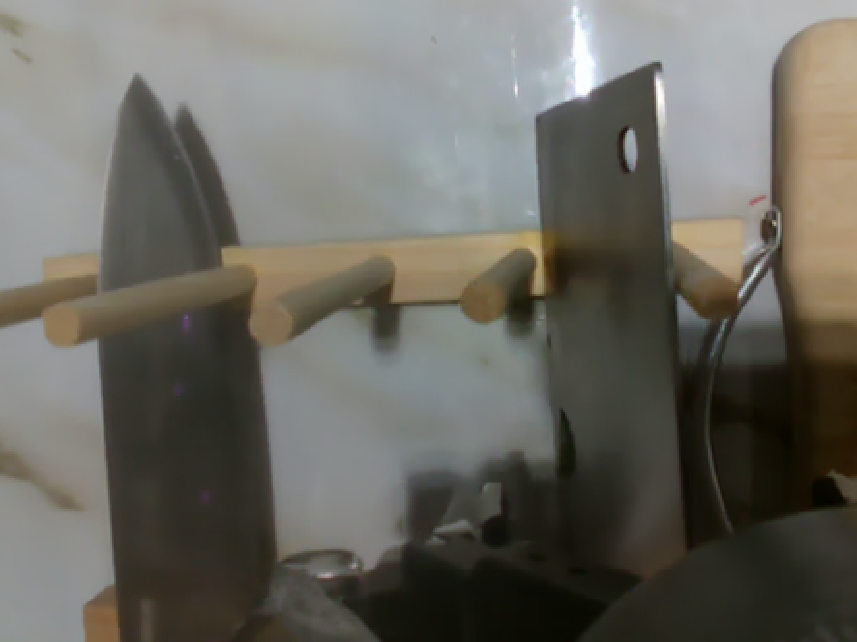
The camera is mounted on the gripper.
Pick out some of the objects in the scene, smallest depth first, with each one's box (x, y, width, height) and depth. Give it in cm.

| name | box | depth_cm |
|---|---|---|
| large kitchen knife | [536, 64, 151, 512] | 20.7 |
| curved metal handle | [691, 207, 91, 329] | 27.0 |
| large kitchen knife | [176, 106, 101, 478] | 27.6 |

